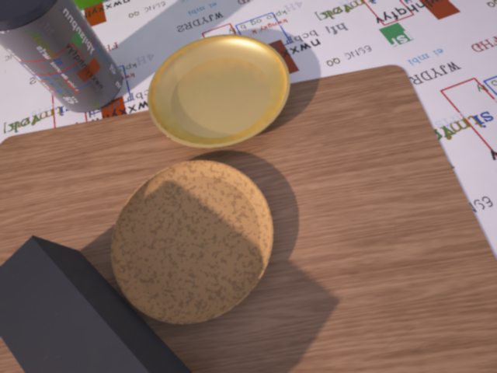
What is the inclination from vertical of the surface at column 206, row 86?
90°
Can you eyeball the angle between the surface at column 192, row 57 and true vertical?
58°
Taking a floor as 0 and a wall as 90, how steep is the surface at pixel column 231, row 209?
0°
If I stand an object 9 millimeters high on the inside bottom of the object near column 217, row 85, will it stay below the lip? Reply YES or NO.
YES
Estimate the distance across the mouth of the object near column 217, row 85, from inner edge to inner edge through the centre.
138 millimeters
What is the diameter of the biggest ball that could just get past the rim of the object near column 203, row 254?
132 millimeters
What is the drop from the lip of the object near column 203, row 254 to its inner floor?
10 millimeters
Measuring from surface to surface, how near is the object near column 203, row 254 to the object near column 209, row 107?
11 millimeters
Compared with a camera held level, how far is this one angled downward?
65°
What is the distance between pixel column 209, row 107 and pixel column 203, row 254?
149 millimeters
